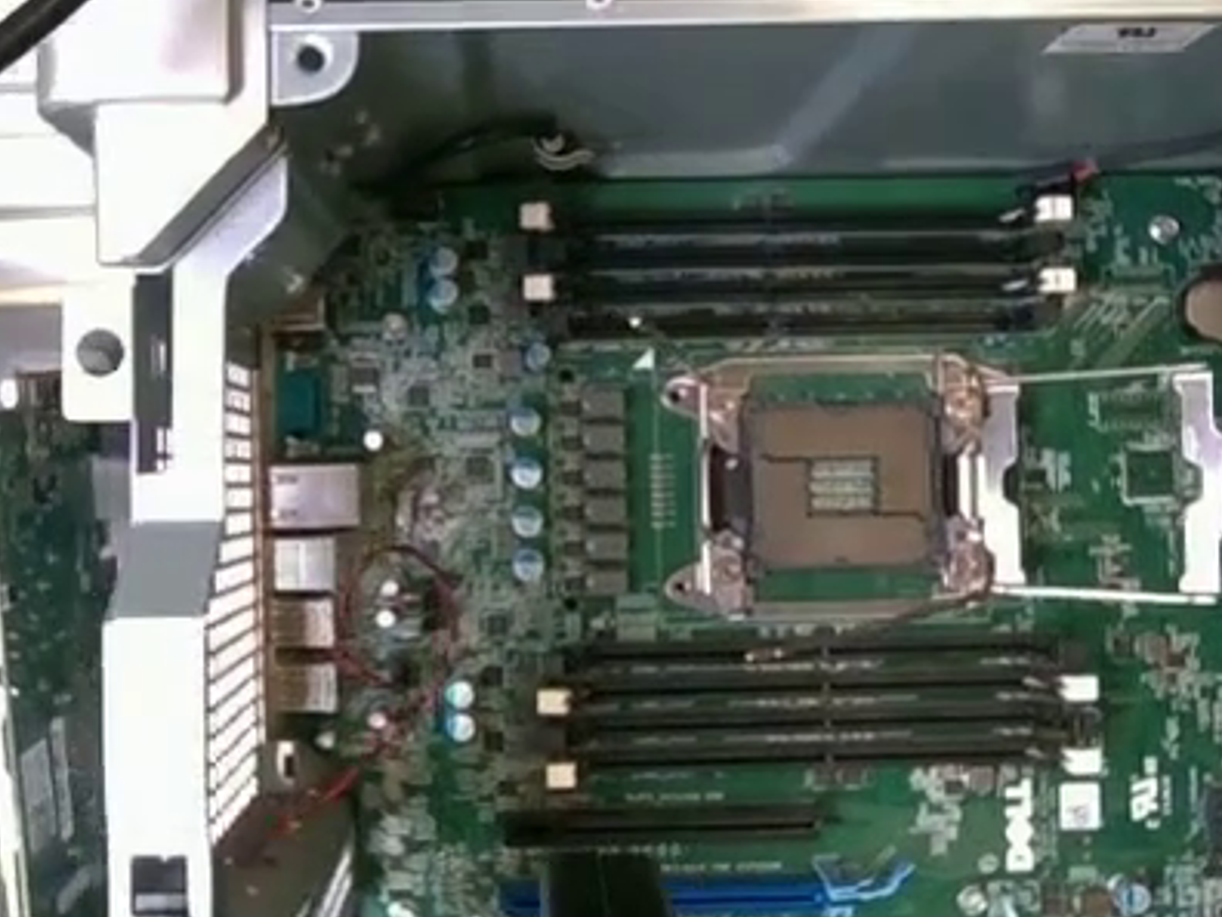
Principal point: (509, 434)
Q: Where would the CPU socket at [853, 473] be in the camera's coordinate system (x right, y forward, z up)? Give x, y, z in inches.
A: (3.9, 14.0, -0.5)
